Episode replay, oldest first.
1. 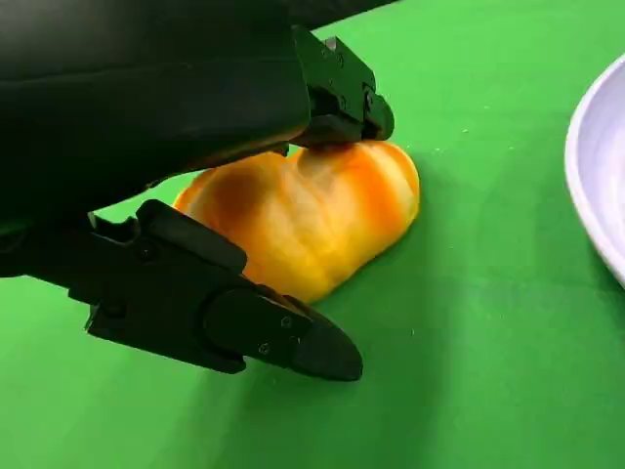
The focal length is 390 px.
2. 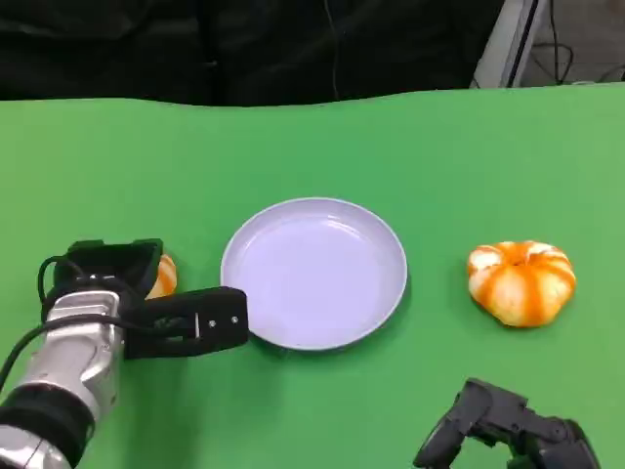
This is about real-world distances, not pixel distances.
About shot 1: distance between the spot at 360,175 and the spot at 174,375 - 11.4 centimeters
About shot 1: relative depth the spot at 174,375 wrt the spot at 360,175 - 2.4 centimeters
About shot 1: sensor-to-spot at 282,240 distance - 13.2 centimeters
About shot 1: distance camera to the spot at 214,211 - 12.9 centimeters
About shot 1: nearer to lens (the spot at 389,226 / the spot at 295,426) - the spot at 295,426
